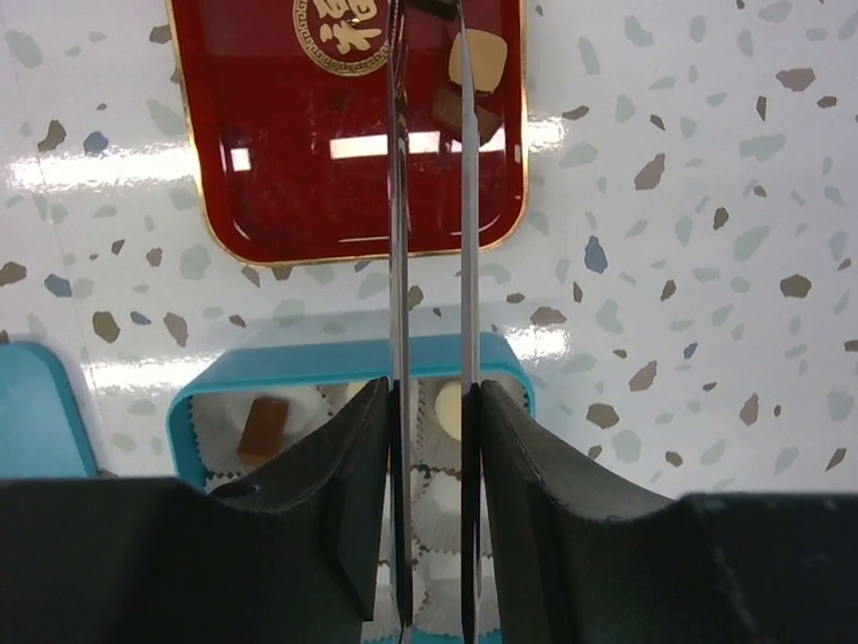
Operator: If this photo were turned upside down, would the brown cube seen at <260, 443> show up to the right or left of the teal lid?
Options: left | right
Robot: left
Operator: If this photo were flipped horizontally, which side would the teal lid be on, right or left?
Options: left | right
Robot: right
Operator: Is the statement 'the brown cube seen at <260, 443> is to the right of the gripper, as the camera sees it' true or false?
Options: true | false
Robot: false
